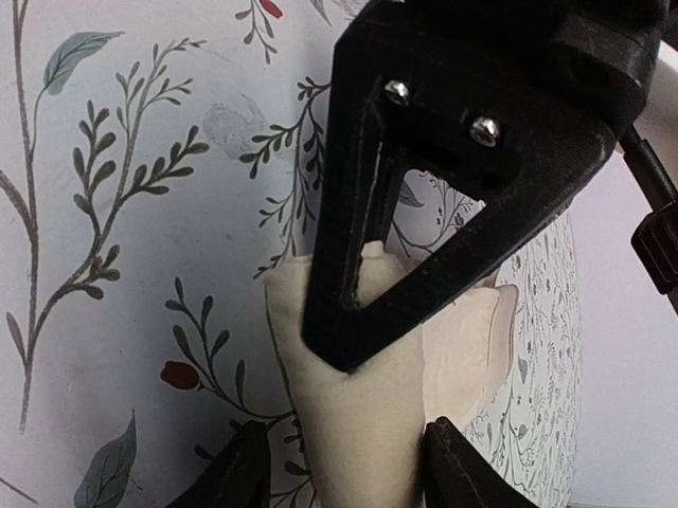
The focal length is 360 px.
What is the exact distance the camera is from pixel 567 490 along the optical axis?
0.469 m

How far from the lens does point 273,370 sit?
0.103 metres

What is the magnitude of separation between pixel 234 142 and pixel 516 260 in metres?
0.245

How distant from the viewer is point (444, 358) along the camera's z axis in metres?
0.135

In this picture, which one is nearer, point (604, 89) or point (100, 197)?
point (604, 89)

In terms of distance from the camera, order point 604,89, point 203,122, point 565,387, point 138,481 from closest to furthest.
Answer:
point 604,89, point 138,481, point 203,122, point 565,387

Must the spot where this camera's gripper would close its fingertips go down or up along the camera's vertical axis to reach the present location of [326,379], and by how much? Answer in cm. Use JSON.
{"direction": "up", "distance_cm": 2.1}

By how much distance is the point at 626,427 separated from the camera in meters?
0.453

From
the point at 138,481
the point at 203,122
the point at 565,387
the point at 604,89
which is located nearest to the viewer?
the point at 604,89

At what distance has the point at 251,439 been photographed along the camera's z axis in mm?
79

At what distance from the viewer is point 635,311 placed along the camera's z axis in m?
0.446

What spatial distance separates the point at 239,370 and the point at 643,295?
0.617m

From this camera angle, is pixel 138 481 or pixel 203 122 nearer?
pixel 138 481

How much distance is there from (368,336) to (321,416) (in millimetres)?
26

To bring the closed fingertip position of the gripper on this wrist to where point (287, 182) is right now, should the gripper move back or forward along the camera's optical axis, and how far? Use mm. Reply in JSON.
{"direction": "forward", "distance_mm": 22}

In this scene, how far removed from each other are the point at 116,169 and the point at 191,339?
0.156ft

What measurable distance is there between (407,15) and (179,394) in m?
0.107

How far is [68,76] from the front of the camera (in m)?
0.067

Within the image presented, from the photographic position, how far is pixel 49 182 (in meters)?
0.064

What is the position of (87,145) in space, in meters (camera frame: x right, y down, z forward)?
(-0.063, -0.026, 0.071)

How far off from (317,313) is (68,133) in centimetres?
7.7

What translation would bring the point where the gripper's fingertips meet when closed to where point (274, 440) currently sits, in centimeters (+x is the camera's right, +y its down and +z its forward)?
(-2.2, 0.6, 0.6)

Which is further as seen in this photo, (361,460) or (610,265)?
(610,265)

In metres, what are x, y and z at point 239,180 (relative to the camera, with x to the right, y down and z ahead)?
(-0.030, -0.021, 0.103)

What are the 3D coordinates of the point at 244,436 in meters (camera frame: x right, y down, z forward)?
(-0.024, 0.047, 0.080)

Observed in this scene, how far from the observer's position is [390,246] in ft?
0.493

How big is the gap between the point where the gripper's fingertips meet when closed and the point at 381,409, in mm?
18
